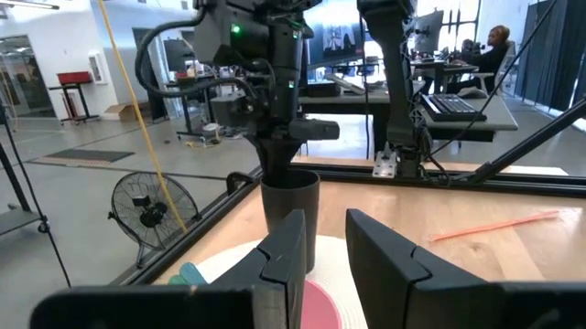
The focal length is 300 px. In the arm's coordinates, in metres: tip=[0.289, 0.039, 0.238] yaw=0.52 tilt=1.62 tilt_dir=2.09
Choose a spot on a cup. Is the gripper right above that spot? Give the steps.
Cup: pixel (291, 193)
Going straight down, the gripper lands: below the picture
Gap right in the picture ≈ -0.021 m
Gap up in the picture ≈ 0.251 m
Picture right, in the arm's axes = (cos(yaw), sin(yaw)) = (cos(0.52), sin(0.52)) = (0.868, 0.497)
Picture up, in the arm's axes = (-sin(yaw), cos(yaw)) = (-0.497, 0.868)
Move = gap right · picture right + gap up · picture up = -0.021 · (0.868, 0.497) + 0.251 · (-0.497, 0.868) = (-0.143, 0.207) m
New position = tip + move = (0.289, 0.039) + (-0.143, 0.207) = (0.146, 0.246) m
Distance to move = √((-0.143)² + 0.207²) = 0.252 m
Lined up (within 0.02 m)? 0.252 ≥ 0.02, so no
